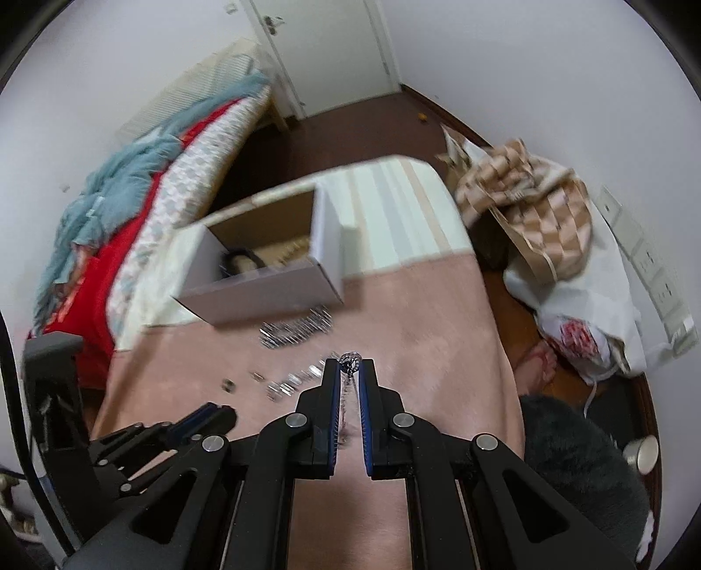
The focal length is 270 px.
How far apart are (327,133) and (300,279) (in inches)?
68.74

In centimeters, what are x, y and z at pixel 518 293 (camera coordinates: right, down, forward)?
(44.9, -1.2, 61.2)

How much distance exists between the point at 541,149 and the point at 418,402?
90.4 cm

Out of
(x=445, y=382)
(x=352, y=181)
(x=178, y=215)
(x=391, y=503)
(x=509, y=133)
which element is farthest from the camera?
(x=509, y=133)

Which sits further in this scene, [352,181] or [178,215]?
[178,215]

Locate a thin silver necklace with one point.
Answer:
(349, 360)

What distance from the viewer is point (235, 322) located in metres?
0.305

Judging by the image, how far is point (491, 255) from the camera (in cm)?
66.8

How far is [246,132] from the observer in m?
1.093

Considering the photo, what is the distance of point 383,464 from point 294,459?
0.025 metres

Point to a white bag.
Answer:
(582, 316)

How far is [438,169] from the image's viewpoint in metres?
1.058

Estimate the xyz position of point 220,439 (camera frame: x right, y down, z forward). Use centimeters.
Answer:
(-3.7, 4.1, 6.5)

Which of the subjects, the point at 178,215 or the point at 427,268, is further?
the point at 178,215

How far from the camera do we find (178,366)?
296 millimetres

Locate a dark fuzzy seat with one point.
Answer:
(578, 460)

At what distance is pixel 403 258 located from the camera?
28.3cm

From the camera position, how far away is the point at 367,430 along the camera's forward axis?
0.076 metres

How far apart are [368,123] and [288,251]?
1.616 meters

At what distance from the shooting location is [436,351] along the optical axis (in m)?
0.223
